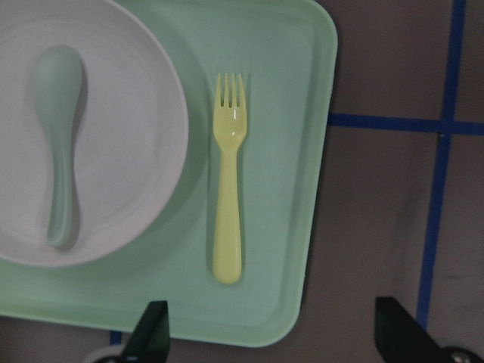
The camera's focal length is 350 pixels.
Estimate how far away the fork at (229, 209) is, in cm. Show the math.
True size ≈ 14.4 cm
Edge pixels: (229, 94), (229, 283)
Size in pixels = 283 - 94 = 189 px
Distance = focal length · true size / size in pixels = 350 · 14.4 / 189 = 26.7 cm
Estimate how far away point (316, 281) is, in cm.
27.6
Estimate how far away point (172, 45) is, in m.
0.265
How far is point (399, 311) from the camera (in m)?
0.131
